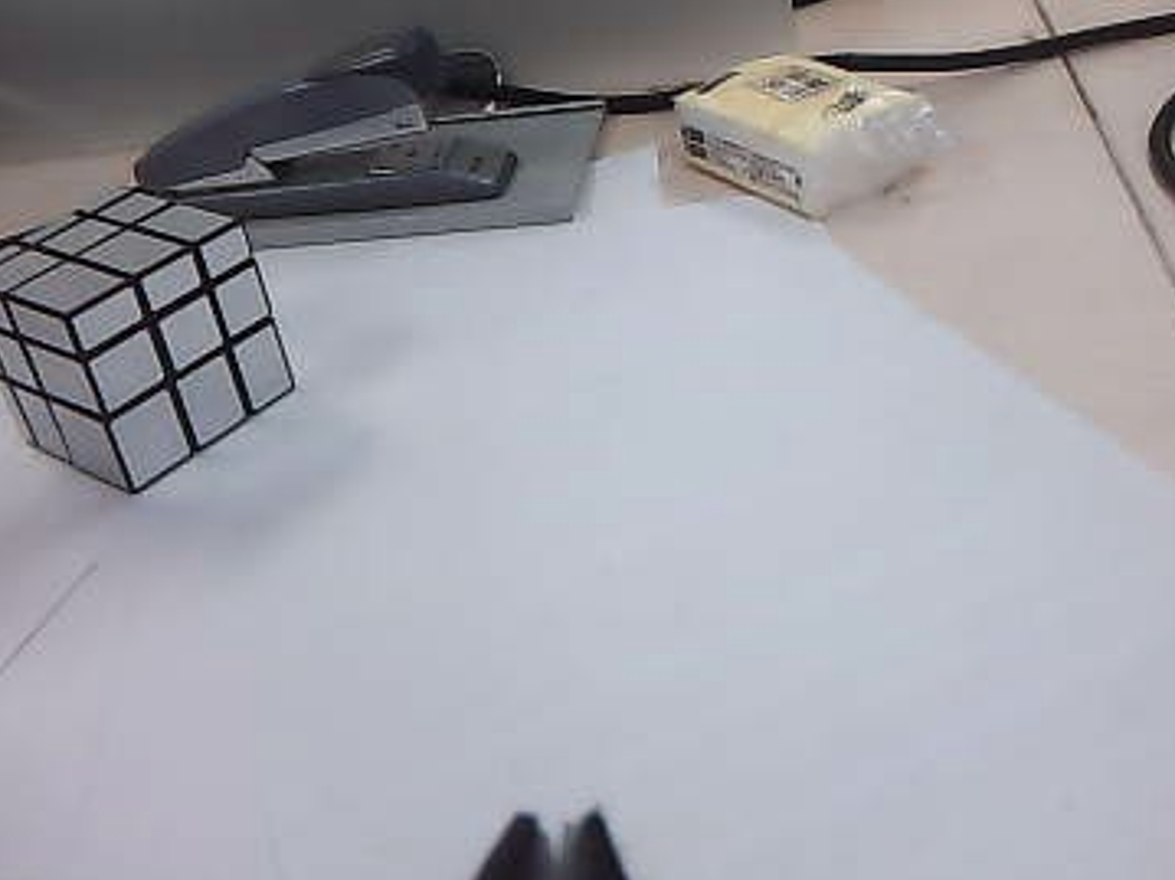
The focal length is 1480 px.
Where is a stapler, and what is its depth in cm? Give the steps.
Position in the image: (335, 139)
Endpoints: (315, 65), (329, 212)
Apparent size = √((329 - 315)² + (212 - 65)²) = 148 px
Physical size ≈ 5.3 cm
Depth = focal length × physical size / apparent size = 1480 × 5.3 / 148 = 53.0 cm
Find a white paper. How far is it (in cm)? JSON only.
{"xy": [633, 515], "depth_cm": 36.9}
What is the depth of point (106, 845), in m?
0.302
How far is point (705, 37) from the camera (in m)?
0.602
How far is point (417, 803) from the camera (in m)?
0.300
